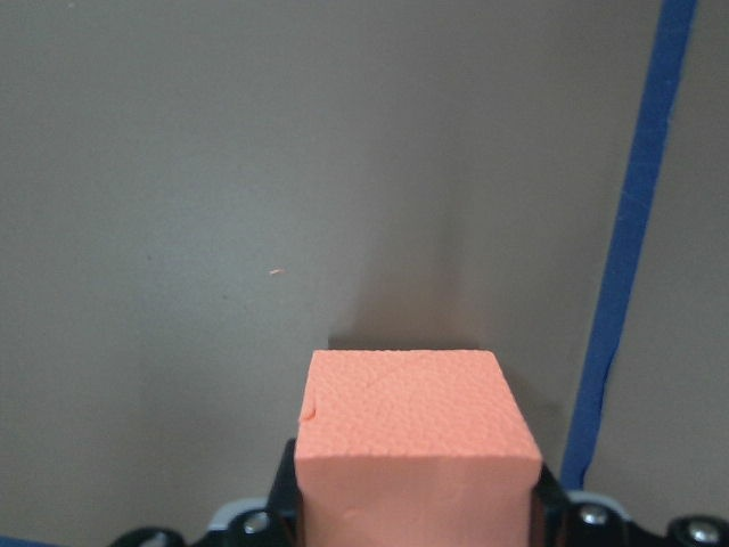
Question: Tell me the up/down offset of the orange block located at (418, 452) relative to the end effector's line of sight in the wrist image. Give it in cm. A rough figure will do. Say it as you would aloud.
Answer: Two centimetres up

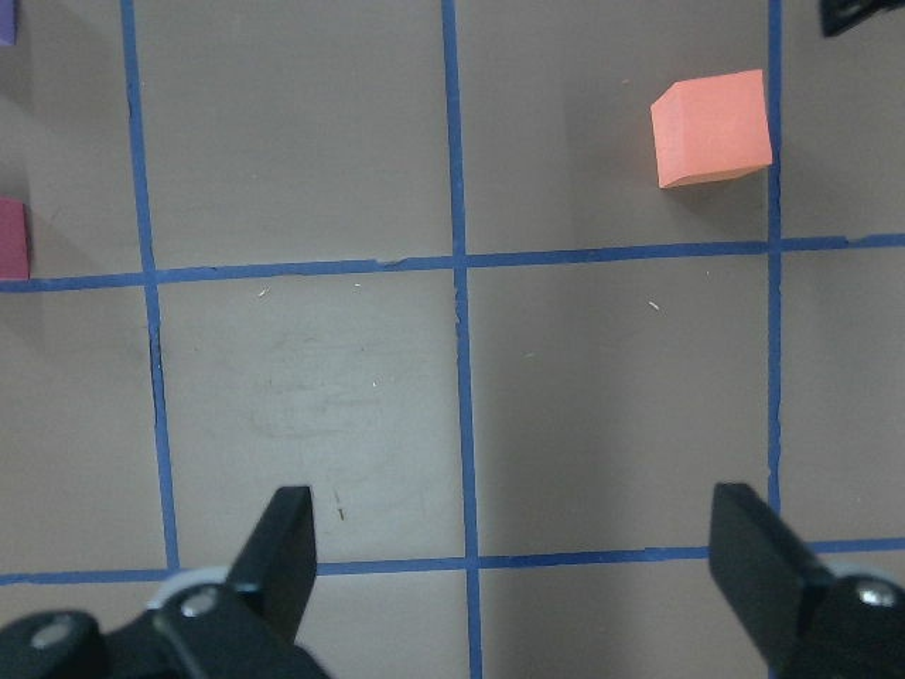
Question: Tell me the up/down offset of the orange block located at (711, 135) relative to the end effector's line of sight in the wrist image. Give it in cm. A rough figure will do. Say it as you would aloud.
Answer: Eleven centimetres up

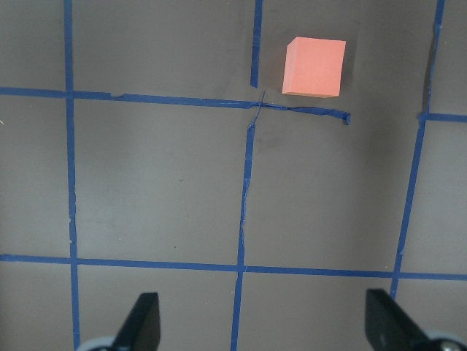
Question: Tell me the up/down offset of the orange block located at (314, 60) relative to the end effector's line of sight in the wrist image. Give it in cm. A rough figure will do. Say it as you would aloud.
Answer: Seventeen centimetres up

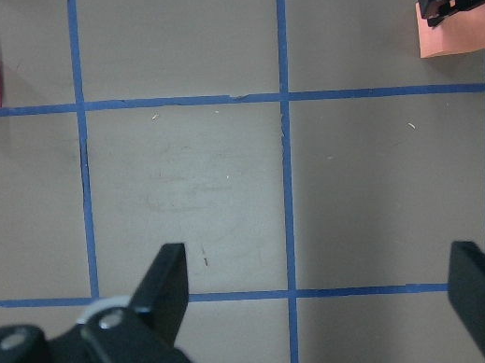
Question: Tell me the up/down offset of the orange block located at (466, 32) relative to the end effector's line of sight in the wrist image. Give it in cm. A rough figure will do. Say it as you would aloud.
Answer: Nine centimetres up

